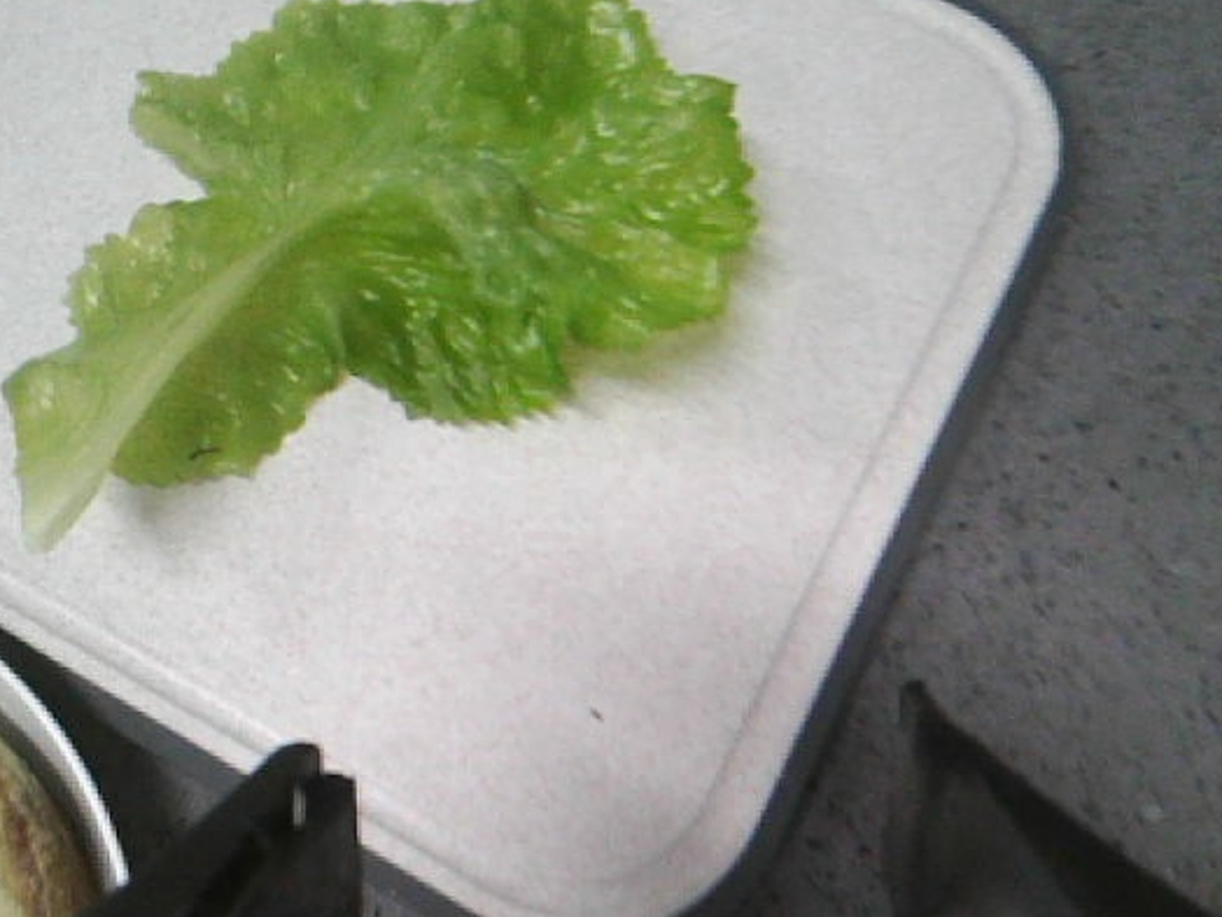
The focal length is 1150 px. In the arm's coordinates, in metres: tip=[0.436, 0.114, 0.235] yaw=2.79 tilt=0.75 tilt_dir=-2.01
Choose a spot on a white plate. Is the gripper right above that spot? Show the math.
White plate: pixel (560, 631)
Spot straight below the gripper: (585, 890)
Error right in the picture ≈ -0.005 m
Error up in the picture ≈ 0.048 m
Picture right, in the arm's axes = (cos(yaw), sin(yaw)) = (cos(2.79), sin(2.79)) = (-0.939, 0.344)
Picture up, in the arm's axes = (-sin(yaw), cos(yaw)) = (-0.344, -0.939)
Move = error right · picture right + error up · picture up = -0.005 · (-0.939, 0.344) + 0.048 · (-0.344, -0.939) = (-0.012, -0.047) m
New position = tip + move = (0.436, 0.114) + (-0.012, -0.047) = (0.424, 0.067) m
Length of the move = √((-0.012)² + (-0.047)²) = 0.049 m
Lined up (within 0.02 m)? 0.049 ≥ 0.02, so no
